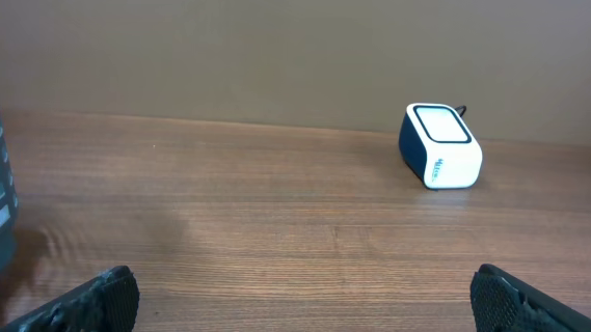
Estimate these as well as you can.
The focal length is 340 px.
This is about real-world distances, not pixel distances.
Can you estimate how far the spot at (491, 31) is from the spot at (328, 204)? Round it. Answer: 42 cm
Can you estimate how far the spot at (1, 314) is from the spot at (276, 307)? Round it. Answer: 21 cm
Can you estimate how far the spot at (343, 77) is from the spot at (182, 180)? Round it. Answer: 32 cm
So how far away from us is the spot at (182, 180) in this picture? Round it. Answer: 44 cm
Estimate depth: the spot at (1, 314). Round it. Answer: 26 cm
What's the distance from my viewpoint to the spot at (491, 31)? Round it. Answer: 55 cm
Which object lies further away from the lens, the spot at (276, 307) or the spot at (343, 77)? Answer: the spot at (343, 77)
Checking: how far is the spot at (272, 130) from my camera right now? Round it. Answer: 59 cm
